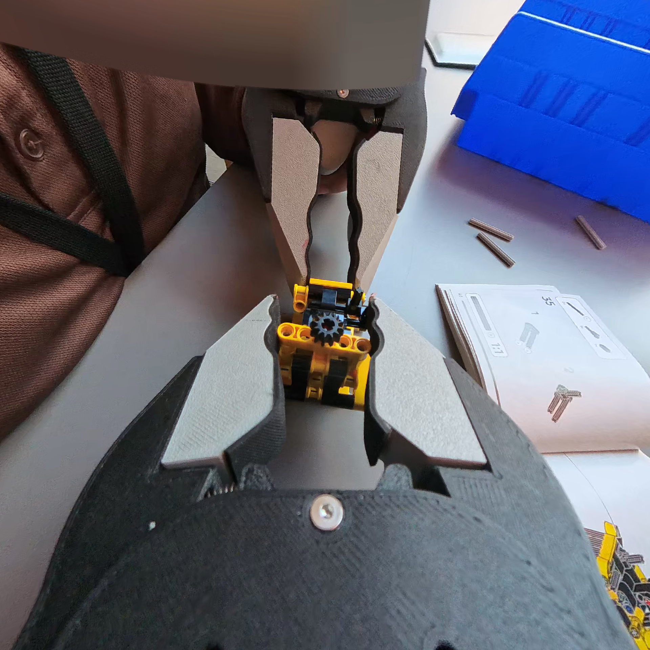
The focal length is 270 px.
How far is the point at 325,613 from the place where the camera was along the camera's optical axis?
3.9 cm

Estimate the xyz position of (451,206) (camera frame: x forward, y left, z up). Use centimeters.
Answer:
(25.4, -11.8, 11.1)

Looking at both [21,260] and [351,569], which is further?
[21,260]

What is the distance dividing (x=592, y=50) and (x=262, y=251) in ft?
0.932

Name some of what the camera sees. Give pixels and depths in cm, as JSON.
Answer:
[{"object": "table", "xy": [490, 229], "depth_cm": 23.9}, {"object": "brown shirt", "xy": [70, 176], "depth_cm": 13.7}, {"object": "model", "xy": [323, 372], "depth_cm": 12.0}, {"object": "blue bin", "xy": [562, 105], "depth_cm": 23.1}, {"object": "black gear", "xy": [327, 327], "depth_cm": 11.6}]

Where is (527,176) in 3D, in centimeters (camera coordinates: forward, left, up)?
(28.6, -21.3, 15.5)

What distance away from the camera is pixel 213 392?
0.079m

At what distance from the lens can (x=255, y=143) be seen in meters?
0.138

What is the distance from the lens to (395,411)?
74 millimetres

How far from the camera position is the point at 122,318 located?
0.572ft

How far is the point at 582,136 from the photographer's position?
0.787ft

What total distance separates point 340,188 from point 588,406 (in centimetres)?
20.6

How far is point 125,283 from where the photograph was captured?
0.610 ft

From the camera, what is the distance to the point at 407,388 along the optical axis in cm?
8.1

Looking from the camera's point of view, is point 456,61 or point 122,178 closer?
point 122,178

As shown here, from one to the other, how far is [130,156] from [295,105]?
0.335 ft

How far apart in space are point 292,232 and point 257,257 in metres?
0.068

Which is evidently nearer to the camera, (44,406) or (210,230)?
(44,406)
